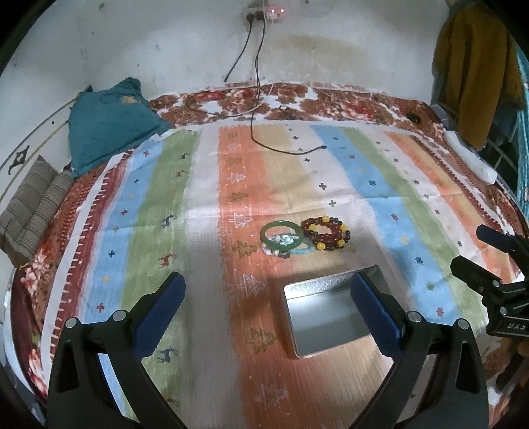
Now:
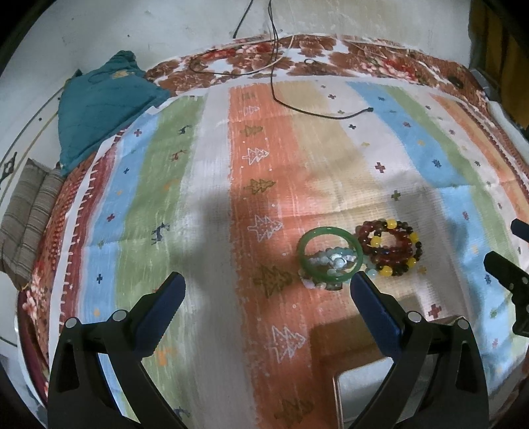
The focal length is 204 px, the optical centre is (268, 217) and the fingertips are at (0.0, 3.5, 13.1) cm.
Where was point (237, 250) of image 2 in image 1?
[222, 231]
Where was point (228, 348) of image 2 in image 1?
[213, 289]
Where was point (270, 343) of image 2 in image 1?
[242, 284]
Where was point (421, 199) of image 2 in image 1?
[353, 205]
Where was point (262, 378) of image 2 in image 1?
[236, 308]
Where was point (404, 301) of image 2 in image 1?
[337, 267]
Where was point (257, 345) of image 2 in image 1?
[233, 286]
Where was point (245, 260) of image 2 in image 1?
[227, 237]
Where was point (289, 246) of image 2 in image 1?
[256, 231]
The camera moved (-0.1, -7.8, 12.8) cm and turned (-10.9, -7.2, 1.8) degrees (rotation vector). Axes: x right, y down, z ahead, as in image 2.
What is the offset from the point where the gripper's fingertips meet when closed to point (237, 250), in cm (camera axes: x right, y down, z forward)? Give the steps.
Match in image 1: (222, 231)
Lens distortion: small
With the camera's turn undone = (222, 231) rotated by (10.9, 7.2, -1.8) degrees = (248, 193)
Parallax in y = 193 - 250 = -57 px
Pixels from centre = 193 - 217 = -24 px
Depth = (focal length × move down - pixels from centre × move ahead) / parallax = (204 × (-7.8) - (-24) × 12.8) / (-57) = (-1591.2 - (-307.2)) / (-57) = -1284 / (-57) = 22.5 cm
Right of the camera = (x - centre x) × depth / focal length = (237 - 268) × 22.5 / 204 = -3.4 cm
Down from the camera = (y - centre y) × depth / focal length = (250 - 217) × 22.5 / 204 = 3.6 cm
Offset = (right, down, depth) - fingertips = (-3.4, 3.6, 22.5) - (0.0, 3.5, 13.1) = (-3.4, 0.1, 9.4) cm
Between the fingers? no
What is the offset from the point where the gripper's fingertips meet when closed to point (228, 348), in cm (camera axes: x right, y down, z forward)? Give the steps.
Match in image 1: (213, 289)
Lens distortion: too large to triangulate
Depth by eye ≈ 17.2 cm
Right of the camera ≈ -4.0 cm
Down from the camera ≈ 13.3 cm
Offset = (right, down, depth) - fingertips = (-4.0, 13.3, 17.2) - (0.0, 3.5, 13.1) = (-4.0, 9.8, 4.1) cm
Between the fingers? no
